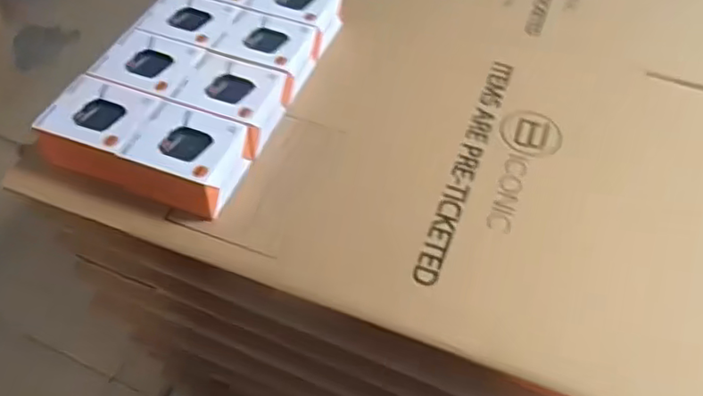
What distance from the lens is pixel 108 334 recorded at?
4.683ft

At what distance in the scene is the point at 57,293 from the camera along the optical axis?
1477mm

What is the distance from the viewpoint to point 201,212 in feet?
2.187

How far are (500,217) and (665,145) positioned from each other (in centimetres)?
23.2

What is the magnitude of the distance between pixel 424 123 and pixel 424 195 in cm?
12.0

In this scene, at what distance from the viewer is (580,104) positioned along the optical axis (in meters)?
0.783

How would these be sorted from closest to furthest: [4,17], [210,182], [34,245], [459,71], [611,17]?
[210,182], [459,71], [611,17], [34,245], [4,17]

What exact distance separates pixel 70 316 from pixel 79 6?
1.295 m

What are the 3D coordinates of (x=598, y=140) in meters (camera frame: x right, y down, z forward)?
(0.307, -0.072, 0.749)

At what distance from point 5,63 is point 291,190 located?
5.697 ft

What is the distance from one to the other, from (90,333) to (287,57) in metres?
0.998

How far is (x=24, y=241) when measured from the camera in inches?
59.09

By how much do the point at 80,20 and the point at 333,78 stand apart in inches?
69.00

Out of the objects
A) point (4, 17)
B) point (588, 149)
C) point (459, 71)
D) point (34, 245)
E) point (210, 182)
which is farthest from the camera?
point (4, 17)

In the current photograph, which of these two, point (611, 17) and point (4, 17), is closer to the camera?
point (611, 17)

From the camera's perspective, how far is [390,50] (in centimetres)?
86.0

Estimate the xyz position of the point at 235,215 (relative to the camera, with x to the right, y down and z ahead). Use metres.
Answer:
(-0.132, 0.020, 0.682)

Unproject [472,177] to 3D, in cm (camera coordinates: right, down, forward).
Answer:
(14.5, -2.5, 72.1)

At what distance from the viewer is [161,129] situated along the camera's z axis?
2.195 ft

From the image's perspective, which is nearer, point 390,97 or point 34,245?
point 390,97

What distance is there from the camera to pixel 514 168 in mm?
735

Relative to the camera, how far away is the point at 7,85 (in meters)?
2.016

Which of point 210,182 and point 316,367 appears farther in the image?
point 316,367
